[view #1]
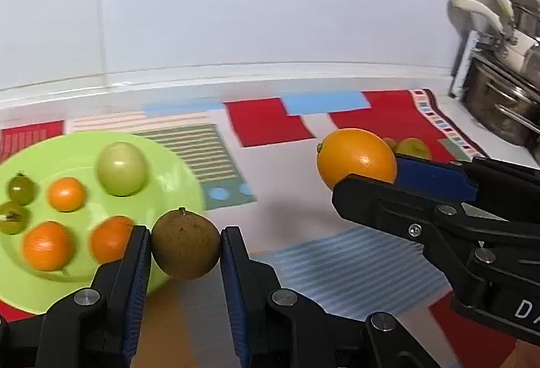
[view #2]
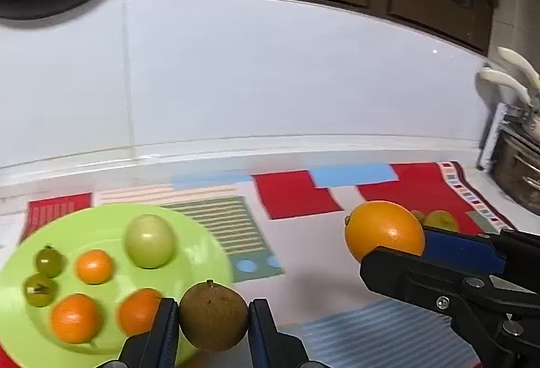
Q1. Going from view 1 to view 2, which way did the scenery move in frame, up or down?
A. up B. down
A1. B

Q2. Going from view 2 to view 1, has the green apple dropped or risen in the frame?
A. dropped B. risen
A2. B

